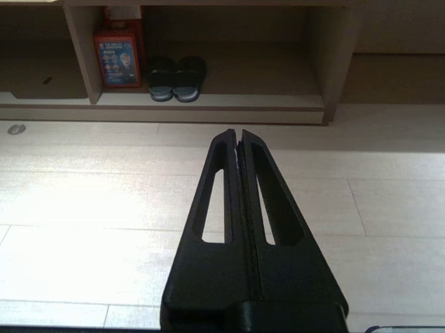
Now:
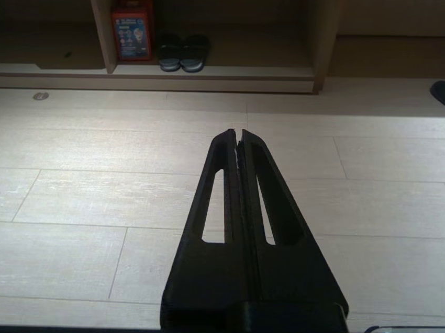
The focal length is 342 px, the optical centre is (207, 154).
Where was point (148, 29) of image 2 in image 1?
[136, 53]
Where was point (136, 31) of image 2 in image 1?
[123, 56]
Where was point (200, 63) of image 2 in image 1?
[195, 91]
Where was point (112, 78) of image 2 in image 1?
[96, 108]
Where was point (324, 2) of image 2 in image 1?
[336, 25]
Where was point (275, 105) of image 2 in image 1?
[280, 140]
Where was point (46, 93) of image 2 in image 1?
[22, 126]
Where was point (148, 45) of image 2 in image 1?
[137, 71]
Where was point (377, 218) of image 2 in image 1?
[405, 288]
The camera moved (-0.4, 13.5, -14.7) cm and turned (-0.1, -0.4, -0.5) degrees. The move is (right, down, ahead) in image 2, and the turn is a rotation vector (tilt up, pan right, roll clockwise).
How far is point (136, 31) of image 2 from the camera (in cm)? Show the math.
In image 1: (123, 56)
Lens distortion: small
Without the rotation = (123, 56) rotated by (0.1, 0.4, 0.5) degrees = (126, 55)
Disparity in y = 55 - 31 = 24 px
Pixels from centre = 55 - 154 = -99 px
Depth = (focal length * move down - pixels from centre * move ahead) / disparity = (342 * 13.5 - (-99) * (-14.7)) / 24 = (4617 - 1455.3) / 24 = 3161.7 / 24 = 131.7 cm
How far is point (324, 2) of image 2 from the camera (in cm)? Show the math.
In image 1: (336, 25)
Lens distortion: small
Without the rotation = (336, 25) rotated by (0.1, 0.4, 0.5) degrees = (340, 25)
Disparity in y = 25 - 2 = 23 px
Pixels from centre = 25 - 154 = -129 px
Depth = (focal length * move down - pixels from centre * move ahead) / disparity = (342 * 13.5 - (-129) * (-14.7)) / 23 = (4617 - 1896.3) / 23 = 2720.7 / 23 = 118.3 cm
